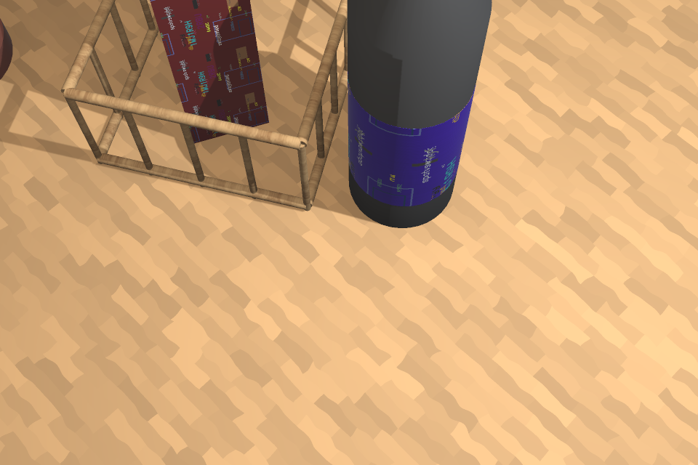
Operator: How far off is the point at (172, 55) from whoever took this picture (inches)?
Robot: 26.3 in
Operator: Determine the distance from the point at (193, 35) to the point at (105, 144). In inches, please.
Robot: 6.4 in
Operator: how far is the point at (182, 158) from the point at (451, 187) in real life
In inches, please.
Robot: 9.0 in
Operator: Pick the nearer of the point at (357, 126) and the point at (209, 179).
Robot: The point at (357, 126)
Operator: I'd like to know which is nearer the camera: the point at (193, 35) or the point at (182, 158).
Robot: The point at (193, 35)
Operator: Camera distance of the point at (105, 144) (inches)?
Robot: 30.3 in
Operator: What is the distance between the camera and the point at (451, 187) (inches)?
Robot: 28.9 in
